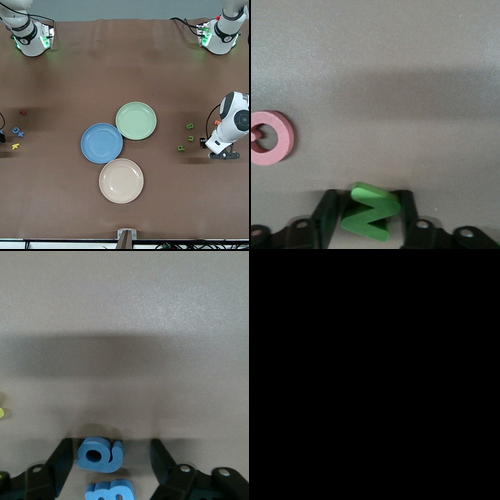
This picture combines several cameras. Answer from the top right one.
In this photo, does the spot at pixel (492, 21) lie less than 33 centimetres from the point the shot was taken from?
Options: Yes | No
Yes
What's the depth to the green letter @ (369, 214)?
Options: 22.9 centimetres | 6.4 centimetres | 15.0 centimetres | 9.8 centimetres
15.0 centimetres
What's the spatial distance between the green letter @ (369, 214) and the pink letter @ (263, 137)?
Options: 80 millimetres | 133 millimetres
80 millimetres
